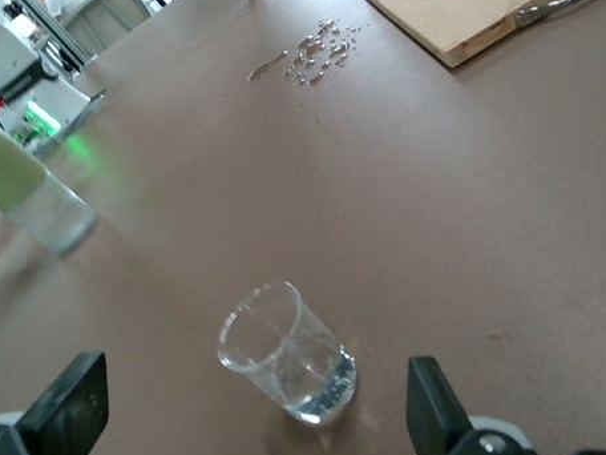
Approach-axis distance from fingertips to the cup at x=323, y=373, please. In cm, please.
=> 7.5cm or so.
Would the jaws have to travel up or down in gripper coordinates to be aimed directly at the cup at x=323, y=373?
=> Shift down.
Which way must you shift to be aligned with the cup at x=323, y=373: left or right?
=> Right.
